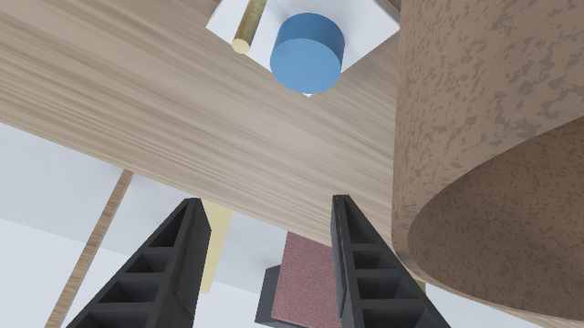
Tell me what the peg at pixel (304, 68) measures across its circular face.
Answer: 3 cm
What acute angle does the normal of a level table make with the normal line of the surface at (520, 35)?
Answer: 90°
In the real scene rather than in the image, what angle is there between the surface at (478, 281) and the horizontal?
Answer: 90°
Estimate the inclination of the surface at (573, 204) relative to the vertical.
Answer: 0°
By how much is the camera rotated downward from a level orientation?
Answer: 31°
